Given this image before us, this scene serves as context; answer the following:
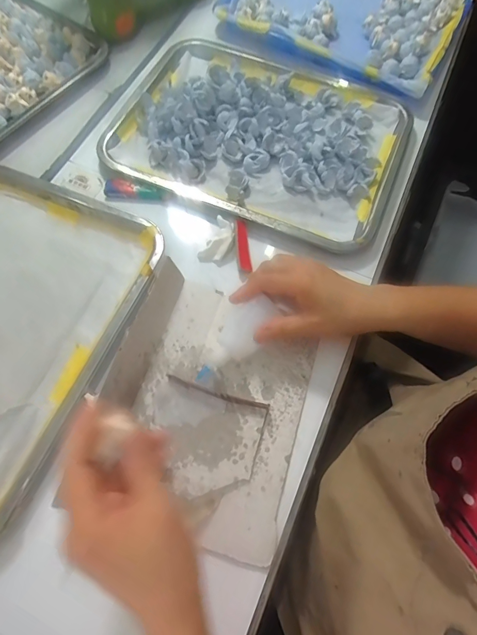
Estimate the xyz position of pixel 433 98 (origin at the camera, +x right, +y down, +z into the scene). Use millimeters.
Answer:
(274, -308, 541)

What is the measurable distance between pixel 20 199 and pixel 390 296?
1.375 feet

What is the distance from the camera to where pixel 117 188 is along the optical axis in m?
0.465

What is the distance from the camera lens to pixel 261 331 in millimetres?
358

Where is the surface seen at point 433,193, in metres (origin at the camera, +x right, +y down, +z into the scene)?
(0.385, -0.245, 0.761)

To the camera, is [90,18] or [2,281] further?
[90,18]

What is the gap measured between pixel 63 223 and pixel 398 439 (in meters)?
0.400

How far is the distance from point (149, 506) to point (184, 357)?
175mm

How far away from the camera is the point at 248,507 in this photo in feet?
1.094

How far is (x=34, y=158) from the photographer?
0.482 m

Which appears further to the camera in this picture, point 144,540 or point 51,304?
point 51,304

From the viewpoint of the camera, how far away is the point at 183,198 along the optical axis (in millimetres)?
459

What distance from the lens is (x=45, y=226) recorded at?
0.436m

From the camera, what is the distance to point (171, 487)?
33.3cm

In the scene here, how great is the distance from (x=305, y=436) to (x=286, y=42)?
20.95 inches

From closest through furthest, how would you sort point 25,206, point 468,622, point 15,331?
point 468,622, point 15,331, point 25,206

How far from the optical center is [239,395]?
0.374 metres

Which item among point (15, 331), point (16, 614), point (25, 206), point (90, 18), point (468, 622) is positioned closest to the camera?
point (468, 622)

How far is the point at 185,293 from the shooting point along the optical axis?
41.0cm

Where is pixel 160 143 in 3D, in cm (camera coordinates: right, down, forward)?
(-9.7, -21.7, 48.0)

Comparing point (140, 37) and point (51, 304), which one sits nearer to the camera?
point (51, 304)

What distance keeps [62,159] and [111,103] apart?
107mm

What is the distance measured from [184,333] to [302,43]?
0.444 metres
